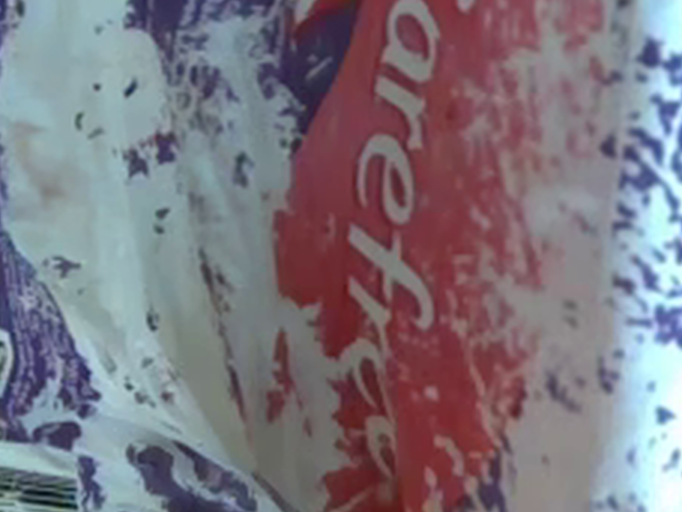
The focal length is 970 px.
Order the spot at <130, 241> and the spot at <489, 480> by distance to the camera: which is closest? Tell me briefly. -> The nearer one is the spot at <489, 480>.
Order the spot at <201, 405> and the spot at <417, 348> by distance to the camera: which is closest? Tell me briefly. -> The nearer one is the spot at <417, 348>.
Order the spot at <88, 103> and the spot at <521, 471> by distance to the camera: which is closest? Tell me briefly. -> The nearer one is the spot at <521, 471>.
